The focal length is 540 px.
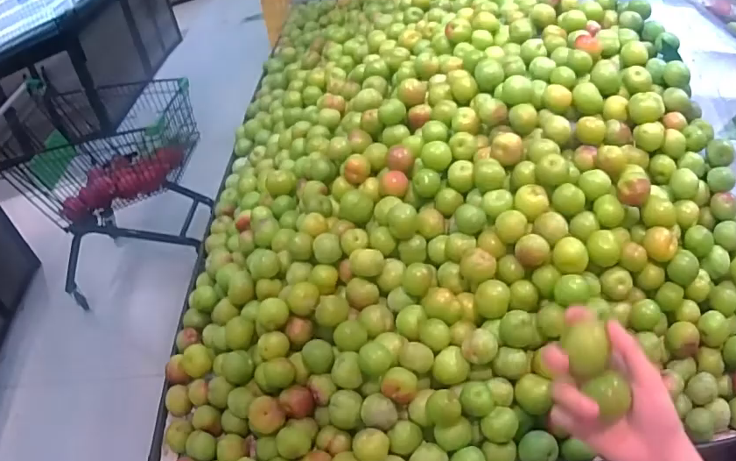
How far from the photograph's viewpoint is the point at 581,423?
0.337 meters

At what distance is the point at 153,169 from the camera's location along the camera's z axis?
1.732m

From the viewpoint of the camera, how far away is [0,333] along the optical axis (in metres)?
1.964

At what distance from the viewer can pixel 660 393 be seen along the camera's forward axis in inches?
13.00

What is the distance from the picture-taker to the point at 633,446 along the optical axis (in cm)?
33.8
